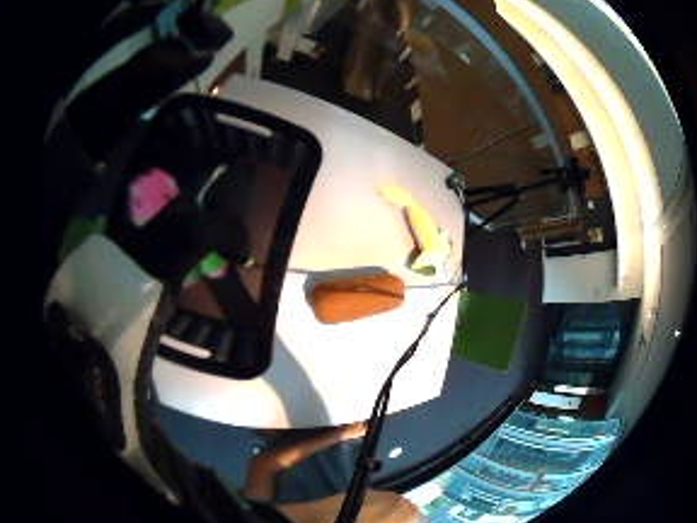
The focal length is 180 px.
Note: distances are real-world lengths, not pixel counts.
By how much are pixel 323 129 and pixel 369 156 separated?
0.130 m

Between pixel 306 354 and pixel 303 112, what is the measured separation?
1.788ft

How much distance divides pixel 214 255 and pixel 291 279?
0.490 ft

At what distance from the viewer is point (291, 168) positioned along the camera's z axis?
1.088ft

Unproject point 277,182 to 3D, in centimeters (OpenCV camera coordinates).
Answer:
(-14.0, -15.1, 32.4)

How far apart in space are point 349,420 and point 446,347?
371mm

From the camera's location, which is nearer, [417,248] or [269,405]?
[269,405]

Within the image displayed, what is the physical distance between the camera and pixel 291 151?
31.9cm

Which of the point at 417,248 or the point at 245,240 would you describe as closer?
the point at 245,240

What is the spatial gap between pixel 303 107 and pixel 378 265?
42.7 cm

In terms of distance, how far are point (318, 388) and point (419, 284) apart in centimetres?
36.0

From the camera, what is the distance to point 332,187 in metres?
0.377

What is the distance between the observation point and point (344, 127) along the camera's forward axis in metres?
0.388

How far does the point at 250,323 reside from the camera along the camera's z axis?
0.299 meters

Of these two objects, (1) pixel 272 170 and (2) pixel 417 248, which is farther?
(2) pixel 417 248

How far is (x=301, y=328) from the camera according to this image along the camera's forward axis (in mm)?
350

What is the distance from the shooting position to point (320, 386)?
1.180 ft

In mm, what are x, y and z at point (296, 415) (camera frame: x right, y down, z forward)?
(-123, 352, 333)

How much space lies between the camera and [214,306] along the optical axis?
0.276 meters

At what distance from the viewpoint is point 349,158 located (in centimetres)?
39.2

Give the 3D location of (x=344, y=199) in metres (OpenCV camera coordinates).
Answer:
(-0.009, -0.135, 0.388)
